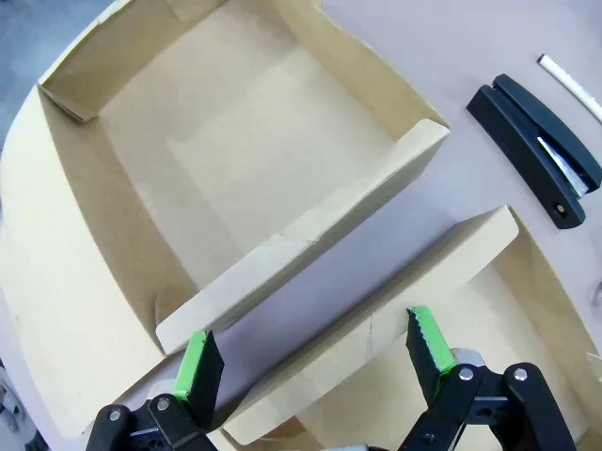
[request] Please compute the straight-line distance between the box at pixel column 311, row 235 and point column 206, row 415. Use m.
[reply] Approx. 0.090m.
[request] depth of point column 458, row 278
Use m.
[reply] Approx. 0.143m.
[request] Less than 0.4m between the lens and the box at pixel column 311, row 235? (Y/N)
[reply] Y.
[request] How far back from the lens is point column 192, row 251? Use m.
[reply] Approx. 0.252m.
